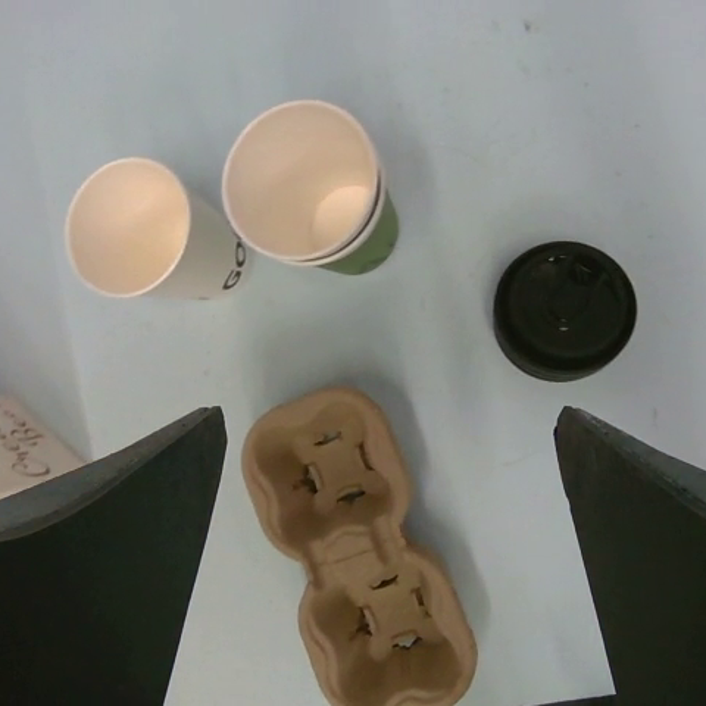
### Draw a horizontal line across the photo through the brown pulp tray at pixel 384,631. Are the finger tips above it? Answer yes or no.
yes

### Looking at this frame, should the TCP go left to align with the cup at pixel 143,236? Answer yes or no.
yes

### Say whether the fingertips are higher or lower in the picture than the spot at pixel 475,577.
higher

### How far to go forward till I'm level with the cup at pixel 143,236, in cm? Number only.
25.0

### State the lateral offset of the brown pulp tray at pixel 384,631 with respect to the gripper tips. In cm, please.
left 0.5

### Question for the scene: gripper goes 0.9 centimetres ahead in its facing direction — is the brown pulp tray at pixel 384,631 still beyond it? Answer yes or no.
yes

